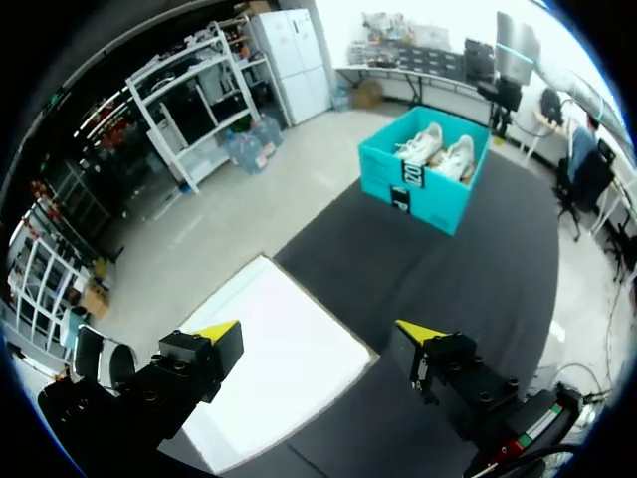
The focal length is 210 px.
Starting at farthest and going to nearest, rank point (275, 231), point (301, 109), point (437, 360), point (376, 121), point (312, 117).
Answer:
1. point (312, 117)
2. point (301, 109)
3. point (376, 121)
4. point (275, 231)
5. point (437, 360)

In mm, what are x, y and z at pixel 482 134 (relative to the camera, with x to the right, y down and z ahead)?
(549, -373, 477)

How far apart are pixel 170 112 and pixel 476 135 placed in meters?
2.516

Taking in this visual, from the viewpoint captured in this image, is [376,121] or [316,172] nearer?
[316,172]

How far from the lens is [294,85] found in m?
2.249

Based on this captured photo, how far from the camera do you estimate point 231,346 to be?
9.9cm

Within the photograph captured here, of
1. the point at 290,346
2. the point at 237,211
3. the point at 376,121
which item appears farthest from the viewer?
the point at 376,121

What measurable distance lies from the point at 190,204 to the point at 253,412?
2465mm

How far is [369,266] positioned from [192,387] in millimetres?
428

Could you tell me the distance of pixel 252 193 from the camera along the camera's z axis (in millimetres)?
1958

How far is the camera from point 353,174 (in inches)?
71.90

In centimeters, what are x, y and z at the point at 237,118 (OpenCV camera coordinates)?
(-102.2, -157.4, 211.6)

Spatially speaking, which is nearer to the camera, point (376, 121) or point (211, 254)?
point (211, 254)

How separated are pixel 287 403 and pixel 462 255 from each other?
49.6 centimetres

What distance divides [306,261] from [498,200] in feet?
2.039

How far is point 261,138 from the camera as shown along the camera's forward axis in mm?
2089

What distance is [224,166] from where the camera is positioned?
2465mm

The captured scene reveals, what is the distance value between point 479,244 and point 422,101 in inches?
126.57

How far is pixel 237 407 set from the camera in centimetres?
31.2

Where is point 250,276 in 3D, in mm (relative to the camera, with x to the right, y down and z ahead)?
(-135, 61, 391)

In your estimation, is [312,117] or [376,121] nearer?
[376,121]

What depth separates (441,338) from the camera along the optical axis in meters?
0.080

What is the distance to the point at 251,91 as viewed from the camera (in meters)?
2.036
